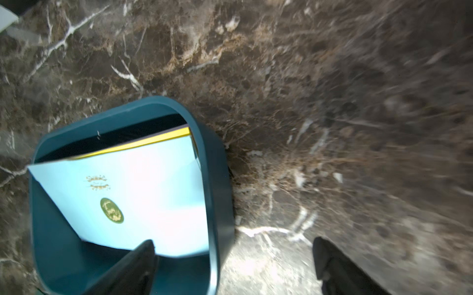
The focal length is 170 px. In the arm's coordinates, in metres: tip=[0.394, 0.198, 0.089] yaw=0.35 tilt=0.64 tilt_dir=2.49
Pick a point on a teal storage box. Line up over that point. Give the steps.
Teal storage box: at (71, 261)
Spot straight below the gripper: (262, 211)
Error right in the image ≈ -0.213 m
Error up in the image ≈ -0.065 m
Image right, in the arm's axes = (cos(yaw), sin(yaw)) = (cos(0.35), sin(0.35)) = (0.939, 0.343)
Image up, in the arm's axes = (-sin(yaw), cos(yaw)) = (-0.343, 0.939)
Move = error right · image right + error up · image up = -0.213 · (0.939, 0.343) + (-0.065) · (-0.343, 0.939) = (-0.178, -0.134) m
Target = tip + move = (0.394, 0.198) + (-0.178, -0.134) = (0.216, 0.064) m
Length of the move = √((-0.178)² + (-0.134)²) = 0.223 m
Lined up already (within 0.02 m)? 0.223 ≥ 0.02, so no
